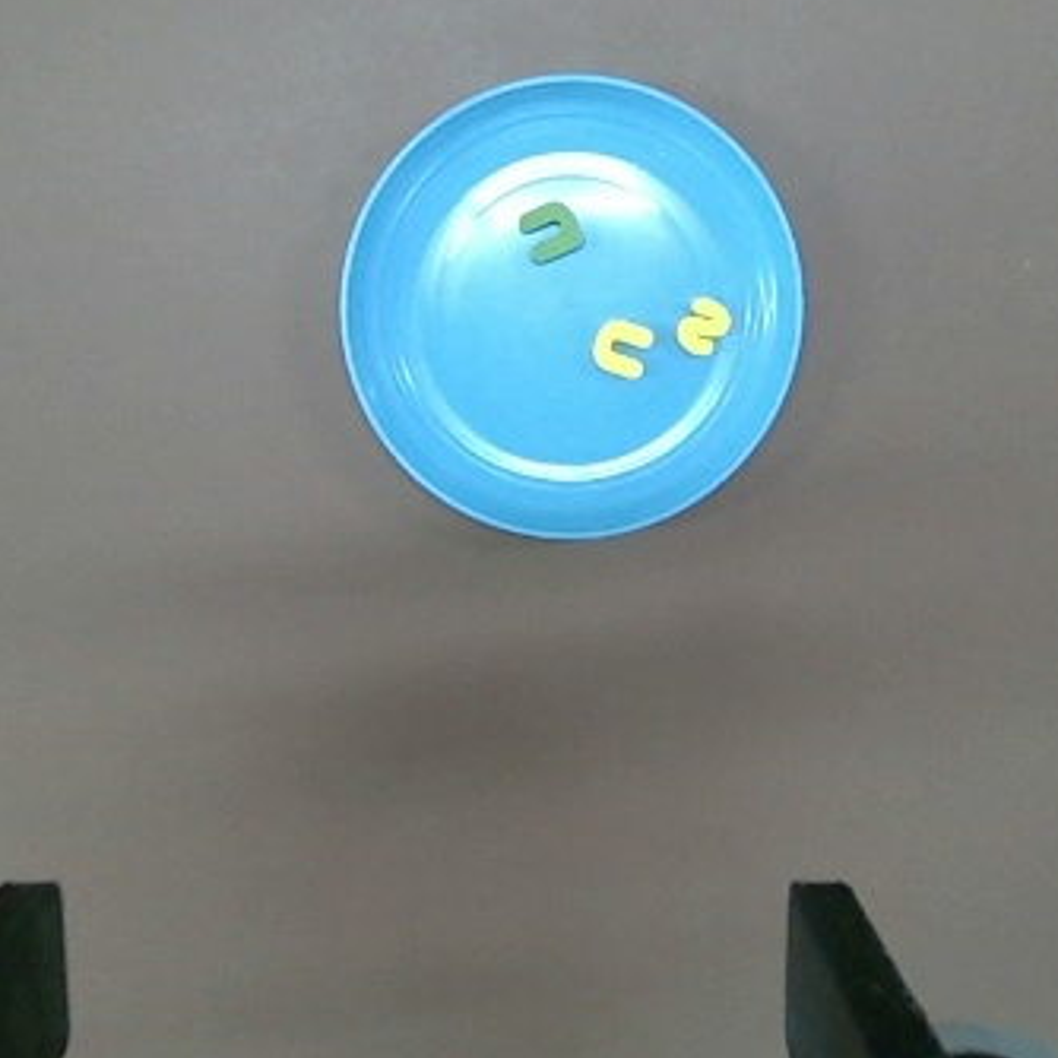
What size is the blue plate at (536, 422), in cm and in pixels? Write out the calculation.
Physical size ≈ 19.6 cm
Edges: (343, 307), (803, 307)
Size in pixels = 803 - 343 = 460 px
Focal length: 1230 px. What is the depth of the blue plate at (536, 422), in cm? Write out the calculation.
Depth = focal length · physical size / size in pixels = 1230 · 19.6 / 460 = 52.4 cm
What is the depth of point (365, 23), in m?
0.53
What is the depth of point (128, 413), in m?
0.56
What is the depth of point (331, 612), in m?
0.57
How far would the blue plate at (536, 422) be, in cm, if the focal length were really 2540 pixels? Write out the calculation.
Depth = focal length · physical size / size in pixels = 2540 · 19.6 / 460 = 108.2 cm
